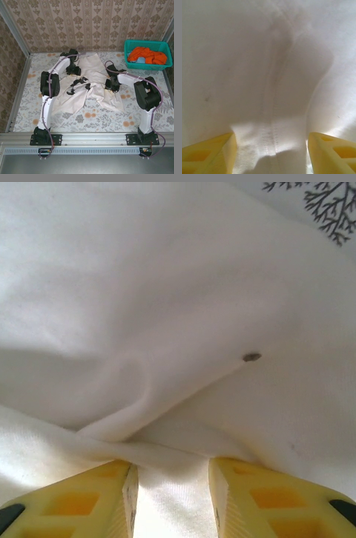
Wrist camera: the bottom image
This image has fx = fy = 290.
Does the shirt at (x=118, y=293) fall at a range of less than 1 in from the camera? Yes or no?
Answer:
no
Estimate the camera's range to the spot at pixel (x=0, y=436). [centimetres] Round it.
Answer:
I'd estimate 10 cm.
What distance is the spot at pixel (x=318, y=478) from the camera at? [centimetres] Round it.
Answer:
Around 9 cm.
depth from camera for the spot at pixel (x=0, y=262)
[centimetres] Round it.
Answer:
It's 8 cm away.
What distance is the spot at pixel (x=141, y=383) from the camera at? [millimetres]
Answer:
Depth: 87 mm.
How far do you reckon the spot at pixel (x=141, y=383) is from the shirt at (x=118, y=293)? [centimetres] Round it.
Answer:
It's about 3 cm.
